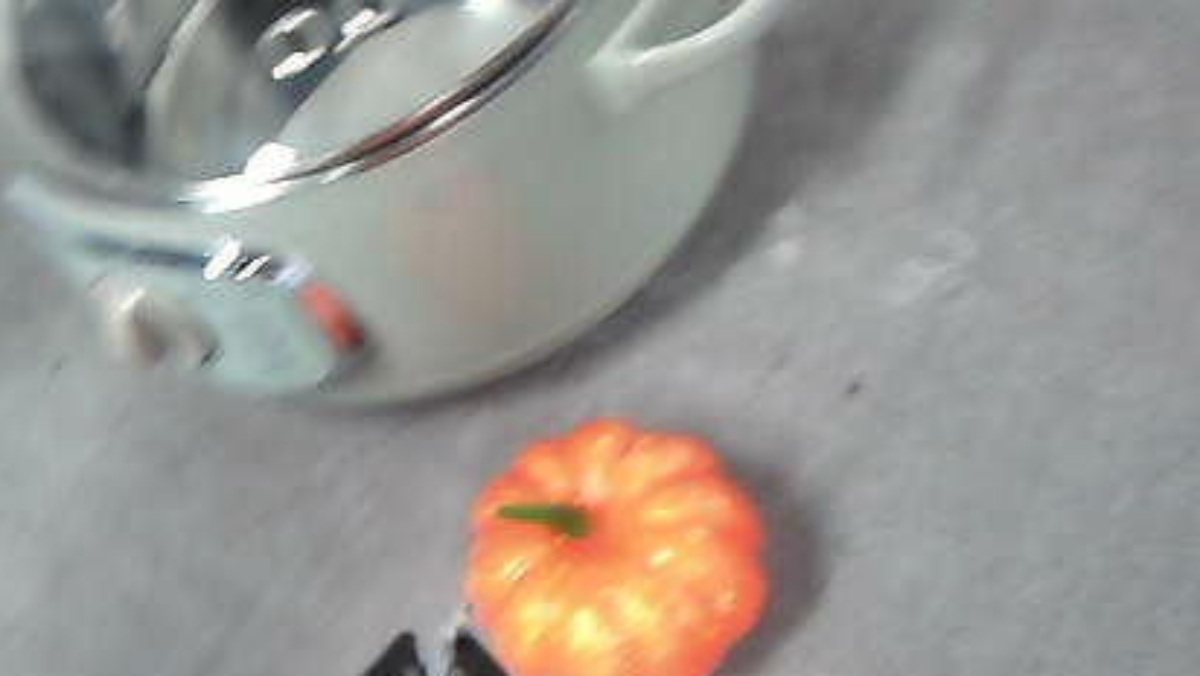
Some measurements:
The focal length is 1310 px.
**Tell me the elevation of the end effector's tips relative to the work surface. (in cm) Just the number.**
25.5

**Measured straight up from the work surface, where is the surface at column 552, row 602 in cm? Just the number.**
4.9

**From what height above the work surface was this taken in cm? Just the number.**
37.8

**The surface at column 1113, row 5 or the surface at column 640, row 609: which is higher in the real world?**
surface at column 640, row 609

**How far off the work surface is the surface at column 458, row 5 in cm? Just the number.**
1.7

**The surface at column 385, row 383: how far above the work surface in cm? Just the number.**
4.2

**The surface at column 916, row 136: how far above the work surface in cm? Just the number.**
0.0

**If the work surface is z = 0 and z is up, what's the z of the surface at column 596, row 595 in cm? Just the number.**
5.0

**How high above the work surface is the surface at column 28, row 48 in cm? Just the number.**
11.0

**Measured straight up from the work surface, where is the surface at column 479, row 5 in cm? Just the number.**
1.7

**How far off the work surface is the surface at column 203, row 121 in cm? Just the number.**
3.6

